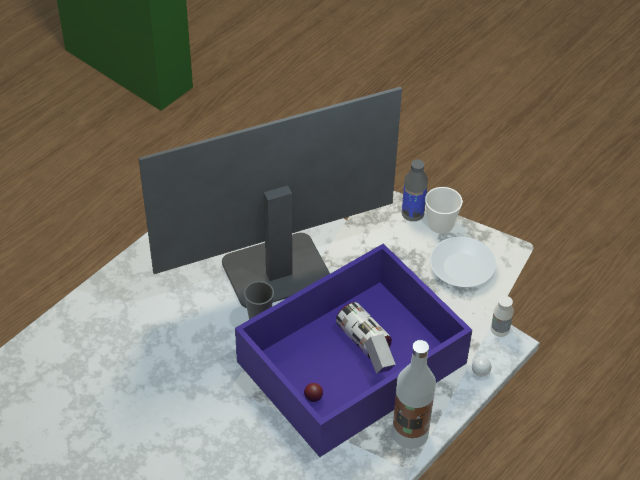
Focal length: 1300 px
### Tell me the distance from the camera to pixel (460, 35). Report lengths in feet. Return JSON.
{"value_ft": 16.4}

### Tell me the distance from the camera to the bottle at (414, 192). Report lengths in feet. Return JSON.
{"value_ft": 9.9}

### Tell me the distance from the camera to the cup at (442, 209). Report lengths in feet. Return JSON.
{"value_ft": 10.1}

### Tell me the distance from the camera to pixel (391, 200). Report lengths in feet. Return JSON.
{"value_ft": 9.7}

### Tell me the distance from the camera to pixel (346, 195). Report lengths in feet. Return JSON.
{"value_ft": 9.5}

